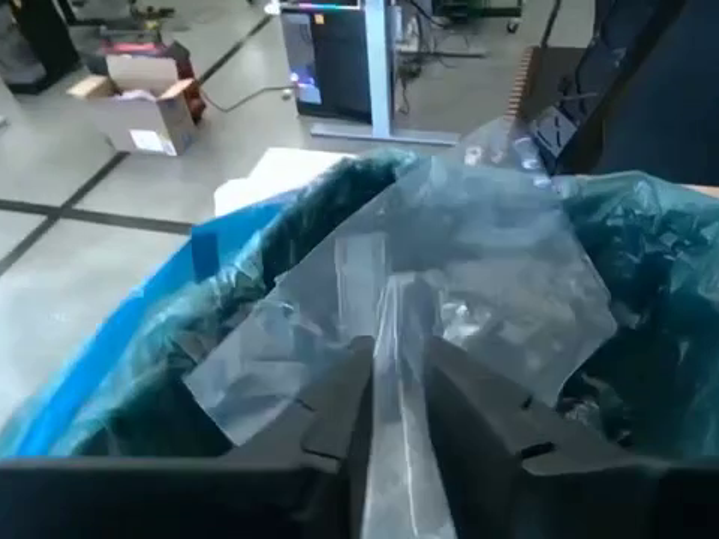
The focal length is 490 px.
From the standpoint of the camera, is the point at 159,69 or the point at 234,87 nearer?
the point at 159,69

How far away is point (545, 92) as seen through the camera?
8.089 feet

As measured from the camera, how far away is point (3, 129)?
286.8 centimetres

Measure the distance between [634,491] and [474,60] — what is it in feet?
10.512

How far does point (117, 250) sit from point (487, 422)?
2177 mm

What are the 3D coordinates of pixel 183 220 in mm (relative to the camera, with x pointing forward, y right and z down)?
(2096, -766, -212)

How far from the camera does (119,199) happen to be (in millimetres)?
2247

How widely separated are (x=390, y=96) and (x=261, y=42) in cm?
178.1

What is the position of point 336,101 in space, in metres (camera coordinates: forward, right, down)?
(2.508, -0.121, -0.870)

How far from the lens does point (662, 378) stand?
200 mm

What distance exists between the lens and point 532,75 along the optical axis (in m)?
2.611

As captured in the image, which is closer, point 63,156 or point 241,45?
point 63,156

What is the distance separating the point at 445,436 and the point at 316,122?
106.11 inches

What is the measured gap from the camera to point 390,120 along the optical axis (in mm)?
2343

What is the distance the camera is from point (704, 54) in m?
0.976

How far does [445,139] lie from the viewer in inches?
91.88

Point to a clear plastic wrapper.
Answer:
[442, 297]
